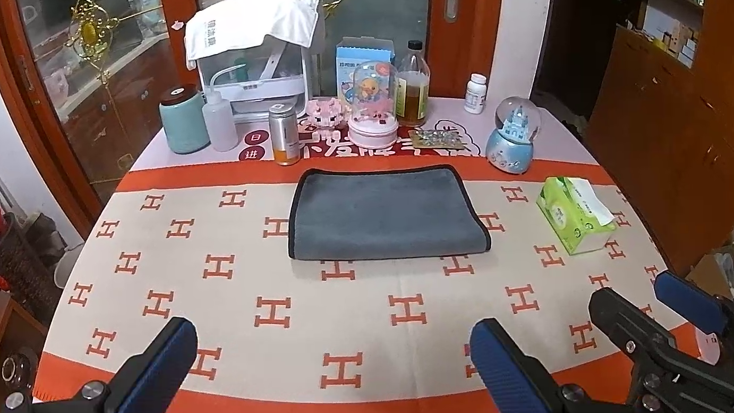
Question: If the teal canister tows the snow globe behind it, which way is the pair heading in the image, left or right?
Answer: left

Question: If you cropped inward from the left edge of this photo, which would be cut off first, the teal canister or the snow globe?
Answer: the teal canister

